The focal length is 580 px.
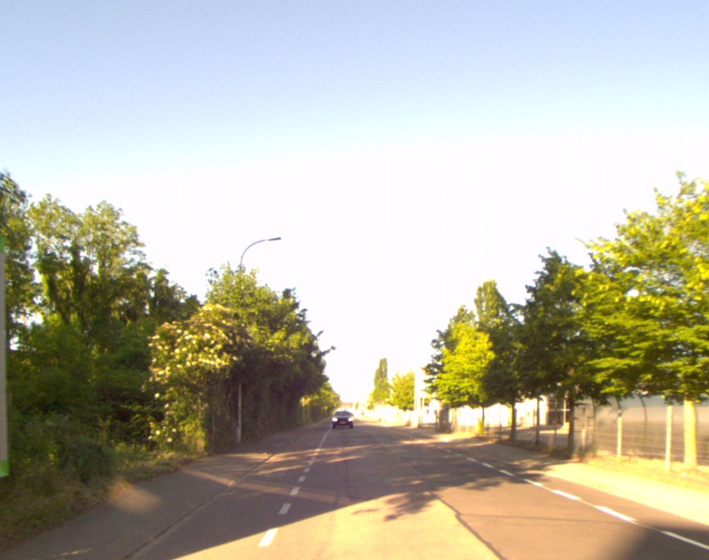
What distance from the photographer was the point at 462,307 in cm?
5943

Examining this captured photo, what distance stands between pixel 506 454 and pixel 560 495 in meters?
10.9

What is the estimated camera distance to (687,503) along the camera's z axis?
10776mm

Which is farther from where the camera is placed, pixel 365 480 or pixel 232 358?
pixel 232 358

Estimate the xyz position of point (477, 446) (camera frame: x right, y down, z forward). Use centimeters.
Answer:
(578, 774, 2599)

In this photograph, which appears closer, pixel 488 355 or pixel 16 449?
pixel 16 449

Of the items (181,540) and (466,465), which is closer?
(181,540)

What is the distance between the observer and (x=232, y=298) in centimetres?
2155

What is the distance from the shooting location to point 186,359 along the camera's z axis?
57.9 ft

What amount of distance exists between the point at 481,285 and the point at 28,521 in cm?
4485

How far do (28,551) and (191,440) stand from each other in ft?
37.6

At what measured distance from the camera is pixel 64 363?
123 feet

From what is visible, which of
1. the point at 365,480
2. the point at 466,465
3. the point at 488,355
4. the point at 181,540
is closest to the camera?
the point at 181,540

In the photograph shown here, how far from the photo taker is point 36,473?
7.53 metres

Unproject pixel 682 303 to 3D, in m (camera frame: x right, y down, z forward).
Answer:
(6.87, 0.58, 12.47)

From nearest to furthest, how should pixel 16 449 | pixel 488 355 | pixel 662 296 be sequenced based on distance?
pixel 16 449, pixel 662 296, pixel 488 355

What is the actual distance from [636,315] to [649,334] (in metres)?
1.65

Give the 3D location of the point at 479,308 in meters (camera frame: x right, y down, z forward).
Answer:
(10.46, 2.56, 48.99)

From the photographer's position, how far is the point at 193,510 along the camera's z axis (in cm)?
918

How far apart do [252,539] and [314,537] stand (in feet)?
2.82

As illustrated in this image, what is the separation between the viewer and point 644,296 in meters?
13.9

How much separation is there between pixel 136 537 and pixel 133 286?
2412 inches

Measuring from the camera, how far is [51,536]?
6787mm
